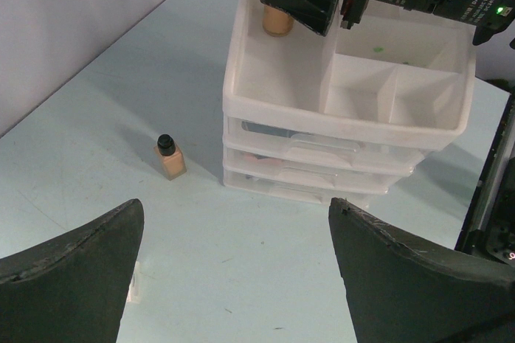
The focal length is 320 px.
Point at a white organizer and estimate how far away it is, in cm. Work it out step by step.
Location: (347, 101)
Edge pixels: (225, 81), (469, 108)
Apparent size = √((469 − 225)² + (108 − 81)²) = 245 px
True size ≈ 23.1 cm
Distance from the camera = focal length × true size / apparent size = 320 × 23.1 / 245 = 30.2 cm
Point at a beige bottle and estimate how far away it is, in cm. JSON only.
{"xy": [167, 149], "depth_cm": 43.8}
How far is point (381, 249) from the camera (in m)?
0.094
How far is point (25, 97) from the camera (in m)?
0.536
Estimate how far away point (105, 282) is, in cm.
10.6
